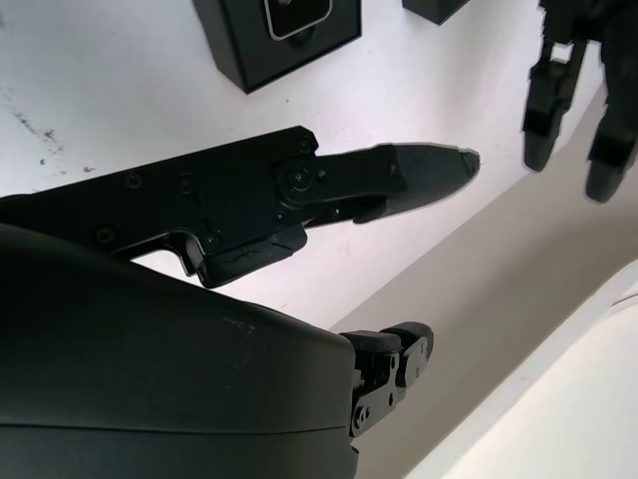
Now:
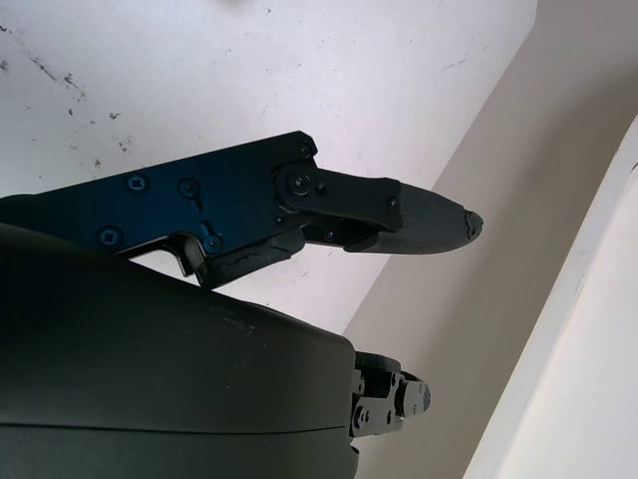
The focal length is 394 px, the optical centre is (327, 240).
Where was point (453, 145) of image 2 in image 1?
[445, 231]
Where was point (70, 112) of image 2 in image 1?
[41, 161]
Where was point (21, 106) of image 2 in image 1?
out of view
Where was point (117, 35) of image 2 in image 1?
[114, 104]
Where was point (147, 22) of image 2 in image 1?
[150, 96]
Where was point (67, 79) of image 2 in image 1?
[47, 134]
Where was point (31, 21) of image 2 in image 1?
[25, 83]
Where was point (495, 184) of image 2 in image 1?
[477, 271]
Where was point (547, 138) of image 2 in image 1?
[541, 246]
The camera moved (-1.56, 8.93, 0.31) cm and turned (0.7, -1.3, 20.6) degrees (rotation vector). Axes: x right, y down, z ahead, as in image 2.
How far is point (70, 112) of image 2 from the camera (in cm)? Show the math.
In image 1: (41, 161)
Lens distortion: small
Corrected for the turn = (41, 161) rotated by (-0.7, 1.3, -20.6) degrees = (46, 269)
Shift in y = 269 − 112 = 157 px
Pixels from centre = 269 − 240 = 29 px
Depth = (focal length × move down − pixels from centre × move ahead) ÷ shift = (394 × 8.93 − 29 × 0.31) ÷ 157 = (3518.42 − 8.99) ÷ 157 = 3509.43 ÷ 157 = 22.4 cm
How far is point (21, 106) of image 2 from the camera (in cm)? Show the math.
In image 1: out of view, so can't triangulate
Depth by eye ≈ 20.1 cm
